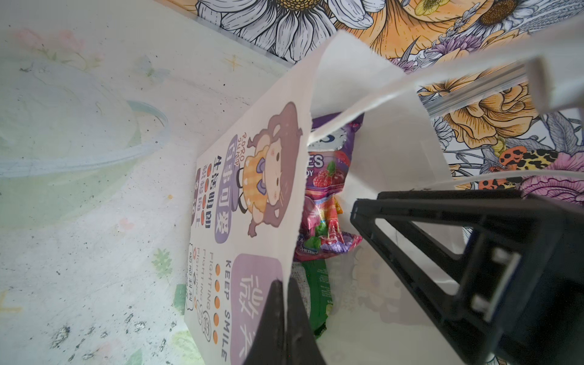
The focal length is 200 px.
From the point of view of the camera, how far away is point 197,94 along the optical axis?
352 mm

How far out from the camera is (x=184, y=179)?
312 millimetres

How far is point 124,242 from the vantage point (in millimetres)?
260

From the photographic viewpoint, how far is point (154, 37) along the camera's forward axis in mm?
334

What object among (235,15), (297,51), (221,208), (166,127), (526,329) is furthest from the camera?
(297,51)

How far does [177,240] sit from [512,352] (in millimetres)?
320

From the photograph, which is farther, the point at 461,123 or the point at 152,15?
the point at 461,123

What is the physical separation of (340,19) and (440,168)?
368 mm

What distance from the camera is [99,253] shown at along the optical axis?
246mm

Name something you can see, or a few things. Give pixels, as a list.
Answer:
- green packet [315, 284]

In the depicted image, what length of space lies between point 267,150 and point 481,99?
0.747 m

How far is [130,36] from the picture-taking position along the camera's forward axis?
1.036ft

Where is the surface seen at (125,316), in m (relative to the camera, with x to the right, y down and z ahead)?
(-0.191, 0.158, 0.246)

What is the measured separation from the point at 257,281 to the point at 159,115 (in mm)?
302

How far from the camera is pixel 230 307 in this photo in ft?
0.460

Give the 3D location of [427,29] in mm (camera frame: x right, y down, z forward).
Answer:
(301, -286, 430)

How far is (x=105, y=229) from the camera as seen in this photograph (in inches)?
9.98

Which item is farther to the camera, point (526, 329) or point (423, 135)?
point (423, 135)
